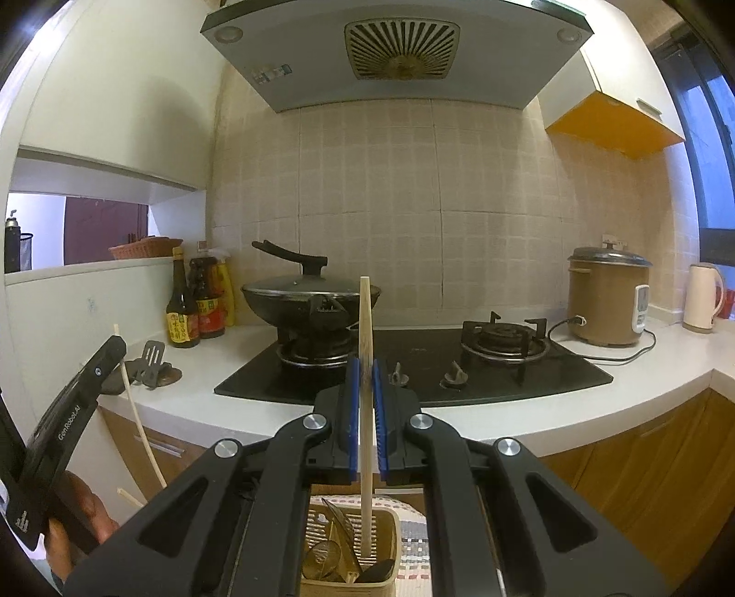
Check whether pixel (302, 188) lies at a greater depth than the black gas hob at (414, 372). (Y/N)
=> Y
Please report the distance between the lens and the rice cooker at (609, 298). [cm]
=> I'd say 51 centimetres.
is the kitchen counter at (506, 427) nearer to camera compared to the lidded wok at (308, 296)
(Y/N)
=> Y
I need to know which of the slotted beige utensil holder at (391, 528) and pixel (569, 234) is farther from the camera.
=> The more distant is pixel (569, 234).
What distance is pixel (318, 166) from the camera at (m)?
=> I'd estimate 0.83 metres.
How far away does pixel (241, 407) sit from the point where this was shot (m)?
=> 0.38 metres from the camera.
